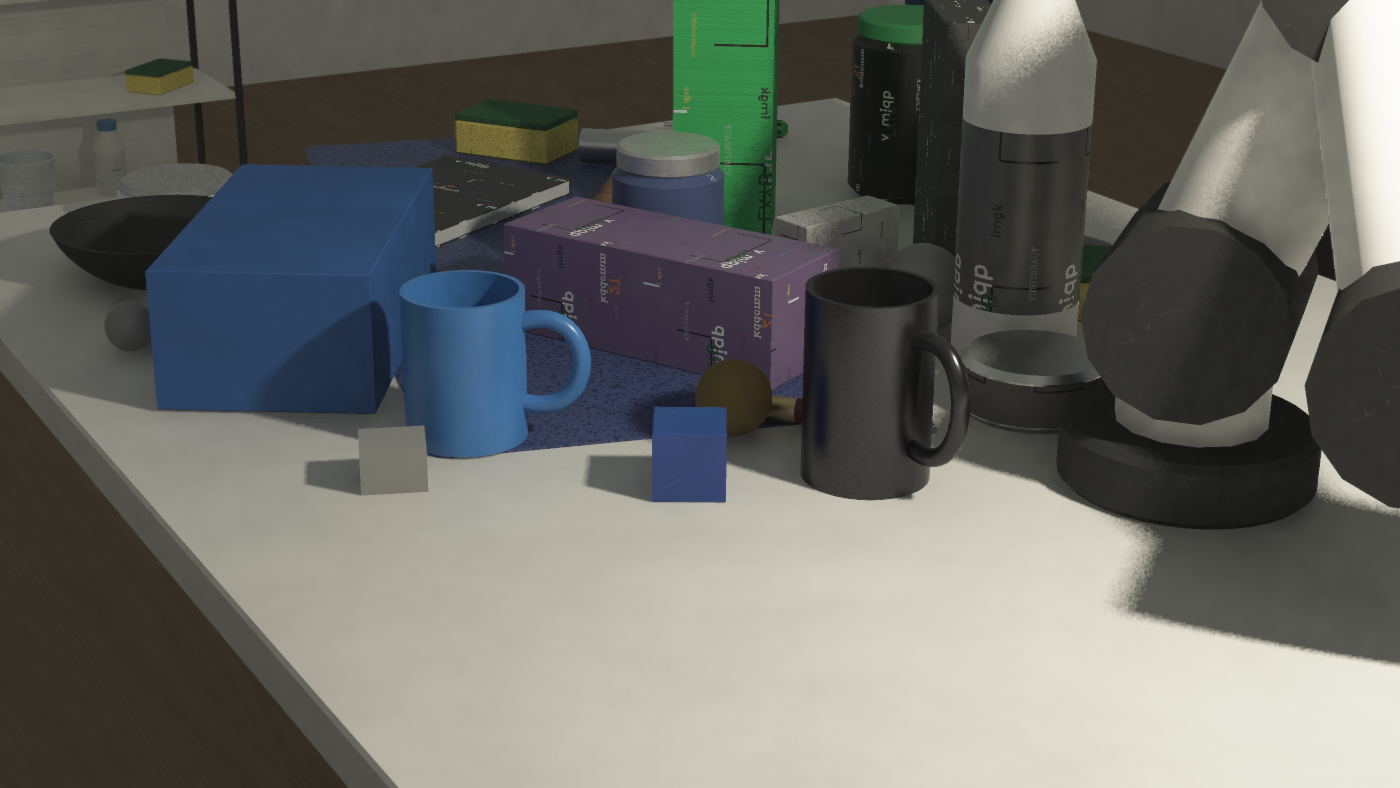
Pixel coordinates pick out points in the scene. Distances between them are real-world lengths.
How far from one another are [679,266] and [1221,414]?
0.349 m

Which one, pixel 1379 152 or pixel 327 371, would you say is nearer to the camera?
pixel 1379 152

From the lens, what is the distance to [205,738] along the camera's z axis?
2223 millimetres

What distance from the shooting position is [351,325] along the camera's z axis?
4.005 feet

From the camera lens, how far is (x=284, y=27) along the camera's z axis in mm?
4921

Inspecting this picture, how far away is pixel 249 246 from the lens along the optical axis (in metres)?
1.257

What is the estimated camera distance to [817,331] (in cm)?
112.0

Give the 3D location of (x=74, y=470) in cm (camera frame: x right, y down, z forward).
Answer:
(-82.2, 10.1, 286.2)

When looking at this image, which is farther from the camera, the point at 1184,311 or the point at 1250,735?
the point at 1184,311

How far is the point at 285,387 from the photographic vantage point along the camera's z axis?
1.236 m

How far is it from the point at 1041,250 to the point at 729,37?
333mm

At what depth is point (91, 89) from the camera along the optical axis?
10.984 feet

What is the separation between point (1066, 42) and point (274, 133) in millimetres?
3460

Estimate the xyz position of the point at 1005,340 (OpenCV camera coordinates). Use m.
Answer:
(0.178, -0.031, 1.266)

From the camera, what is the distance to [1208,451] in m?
1.112

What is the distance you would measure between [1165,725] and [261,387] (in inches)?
22.23

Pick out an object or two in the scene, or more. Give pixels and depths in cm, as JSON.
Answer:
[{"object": "block", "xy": [393, 460], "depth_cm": 113.4}, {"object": "ball", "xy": [736, 394], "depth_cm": 118.9}]
